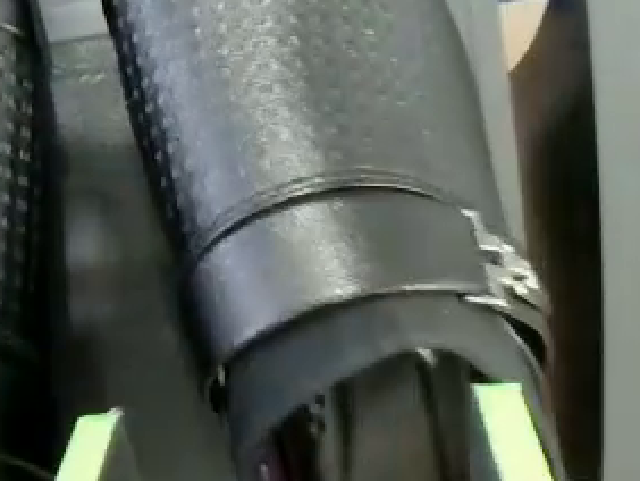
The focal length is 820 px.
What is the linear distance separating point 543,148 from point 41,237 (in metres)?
0.181

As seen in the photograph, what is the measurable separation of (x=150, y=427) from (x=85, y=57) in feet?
0.367

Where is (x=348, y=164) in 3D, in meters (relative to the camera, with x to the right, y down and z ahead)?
(0.005, -0.013, 0.142)

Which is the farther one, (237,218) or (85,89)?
(85,89)

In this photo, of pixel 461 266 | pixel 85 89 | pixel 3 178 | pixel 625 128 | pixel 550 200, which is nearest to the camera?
pixel 461 266

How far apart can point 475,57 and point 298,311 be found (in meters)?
0.132

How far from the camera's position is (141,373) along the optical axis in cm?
24.0

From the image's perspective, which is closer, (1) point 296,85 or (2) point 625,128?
(1) point 296,85

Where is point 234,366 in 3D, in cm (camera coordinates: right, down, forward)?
(-1.4, 2.2, 13.9)

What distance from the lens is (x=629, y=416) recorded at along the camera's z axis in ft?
0.890

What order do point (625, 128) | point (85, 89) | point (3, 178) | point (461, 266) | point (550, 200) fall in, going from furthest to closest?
point (550, 200)
point (625, 128)
point (85, 89)
point (3, 178)
point (461, 266)

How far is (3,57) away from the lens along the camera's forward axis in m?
0.187

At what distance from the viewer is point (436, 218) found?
0.142 m

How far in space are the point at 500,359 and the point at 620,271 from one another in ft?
0.475

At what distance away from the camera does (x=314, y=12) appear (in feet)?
0.495

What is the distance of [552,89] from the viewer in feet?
0.901

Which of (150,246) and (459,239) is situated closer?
(459,239)

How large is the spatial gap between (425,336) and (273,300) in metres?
0.025

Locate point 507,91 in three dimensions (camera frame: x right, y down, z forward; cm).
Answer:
(5.6, -4.4, 24.0)

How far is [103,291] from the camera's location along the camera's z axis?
0.771 ft

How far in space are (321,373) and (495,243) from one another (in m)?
0.041

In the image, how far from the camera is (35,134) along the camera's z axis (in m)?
0.195

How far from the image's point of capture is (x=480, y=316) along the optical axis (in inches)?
5.35
